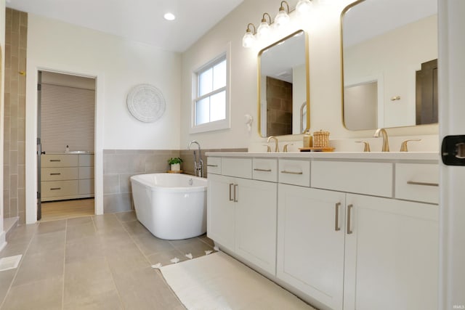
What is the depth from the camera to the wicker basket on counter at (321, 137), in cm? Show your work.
Opposite edges: (321, 129), (321, 147)
Physical span across the view ≈ 13.0 cm
Span in pixels = 147 − 129 = 18 px
Focal length ≈ 230 px
Depth = focal length × physical span / span in pixels = 230 × 13.0 / 18 = 166.1 cm
